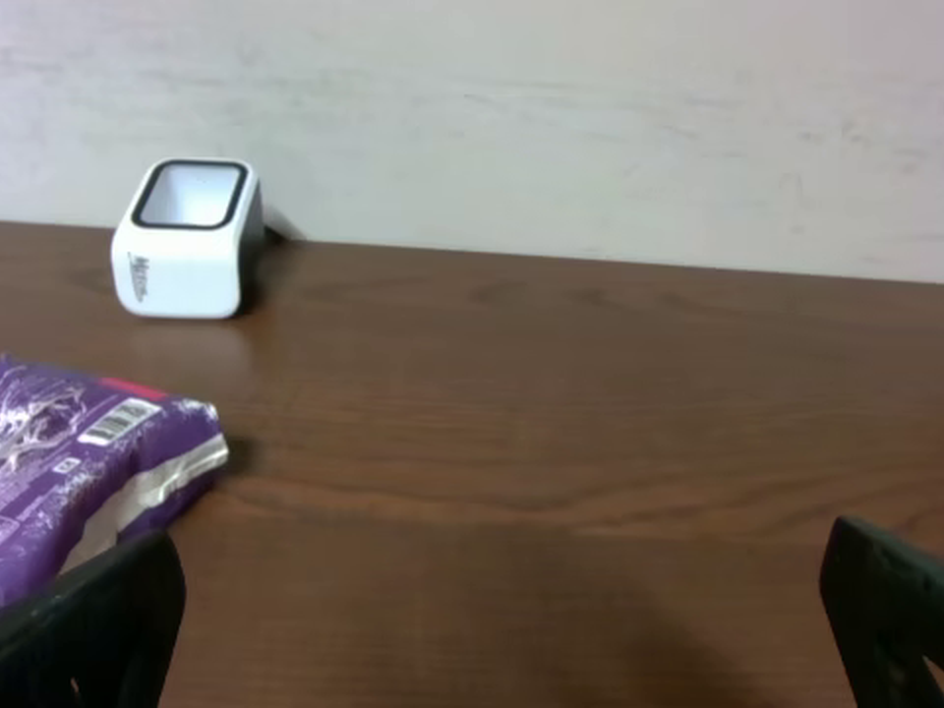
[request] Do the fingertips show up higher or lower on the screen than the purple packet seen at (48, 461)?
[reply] lower
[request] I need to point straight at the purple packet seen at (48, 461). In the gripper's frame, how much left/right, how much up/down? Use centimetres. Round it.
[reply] left 18 cm; down 7 cm
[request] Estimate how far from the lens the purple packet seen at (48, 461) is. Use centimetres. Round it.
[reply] 25 cm
